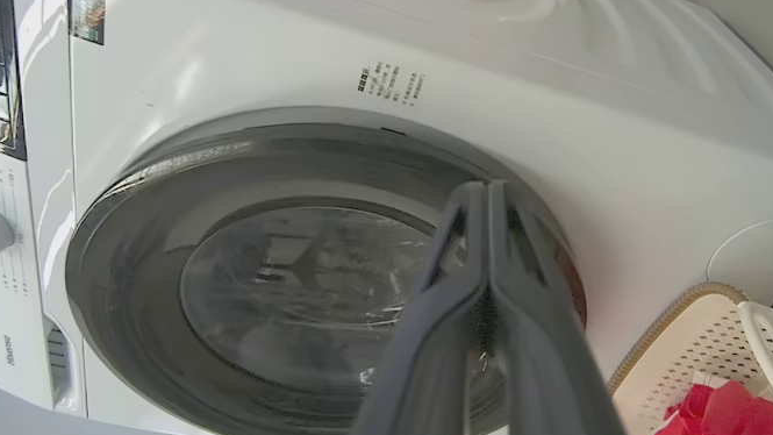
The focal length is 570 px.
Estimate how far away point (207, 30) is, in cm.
40.9
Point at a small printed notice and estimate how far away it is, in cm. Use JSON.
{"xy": [389, 83], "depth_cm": 43.6}
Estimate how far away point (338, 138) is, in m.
0.41
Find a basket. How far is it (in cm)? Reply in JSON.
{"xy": [725, 336], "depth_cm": 57.3}
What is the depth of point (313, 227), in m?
0.52
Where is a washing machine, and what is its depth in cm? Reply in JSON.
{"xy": [240, 51], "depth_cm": 41.9}
